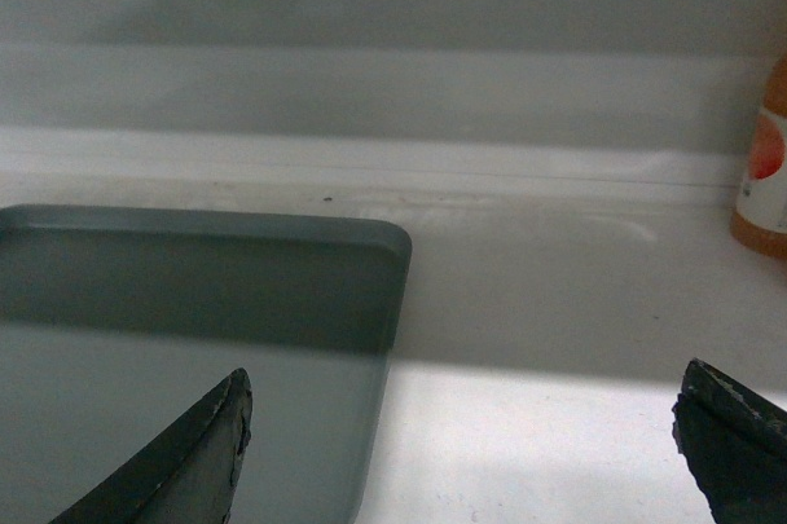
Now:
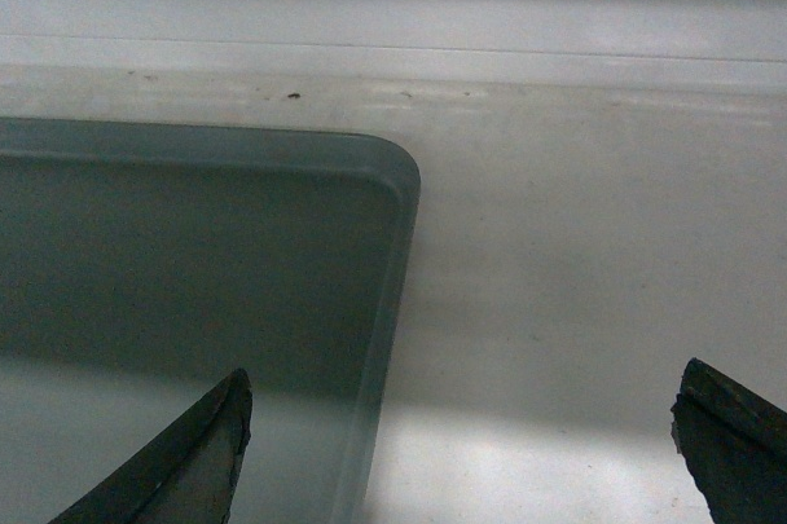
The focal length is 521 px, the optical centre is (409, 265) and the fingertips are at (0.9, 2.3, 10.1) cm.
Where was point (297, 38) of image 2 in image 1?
[332, 163]
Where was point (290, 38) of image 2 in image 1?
[327, 163]
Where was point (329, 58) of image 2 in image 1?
[352, 176]
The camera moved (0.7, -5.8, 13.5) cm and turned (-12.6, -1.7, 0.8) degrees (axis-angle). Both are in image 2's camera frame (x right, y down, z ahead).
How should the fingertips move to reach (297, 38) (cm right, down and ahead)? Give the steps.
In image 1: (332, 163)
Lens distortion: small
Corrected for the turn = (332, 163) rotated by (12.6, 1.7, -0.8) degrees = (341, 38)
Disparity in x = 341 − 297 = 44 px
Pixels from centre = 341 − 409 = -68 px
Depth = (focal length × move right − pixels from centre × move ahead) ÷ disparity = (521 × 0.7 − (-68) × 13.5) ÷ 44 = (364.7 − (-918)) ÷ 44 = 1282.7 ÷ 44 = 29.2 cm
Right of the camera = (x − centre x) × depth ÷ focal length = (297 − 409) × 29.2 ÷ 521 = -6.3 cm
Down from the camera = (y − centre y) × depth ÷ focal length = (38 − 265) × 29.2 ÷ 521 = -12.7 cm
From the fingertips = (right, down, depth) − fingertips = (-6.3, -12.7, 29.2) − (0.9, 2.3, 10.1) = (-7.2, -15.0, 19.1) cm
Would closing now pinch that exact spot? no
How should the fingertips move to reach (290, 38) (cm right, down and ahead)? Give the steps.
In image 1: (327, 163)
Lens distortion: small
Corrected for the turn = (327, 163) rotated by (12.6, 1.7, -0.8) degrees = (335, 38)
Disparity in x = 335 − 290 = 45 px
Pixels from centre = 335 − 409 = -74 px
Depth = (focal length × move right − pixels from centre × move ahead) ÷ disparity = (521 × 0.7 − (-74) × 13.5) ÷ 45 = (364.7 − (-999)) ÷ 45 = 1363.7 ÷ 45 = 30.3 cm
Right of the camera = (x − centre x) × depth ÷ focal length = (290 − 409) × 30.3 ÷ 521 = -6.9 cm
Down from the camera = (y − centre y) × depth ÷ focal length = (38 − 265) × 30.3 ÷ 521 = -13.2 cm
From the fingertips = (right, down, depth) − fingertips = (-6.9, -13.2, 30.3) − (0.9, 2.3, 10.1) = (-7.8, -15.5, 20.2) cm
Would closing now pinch that exact spot? no
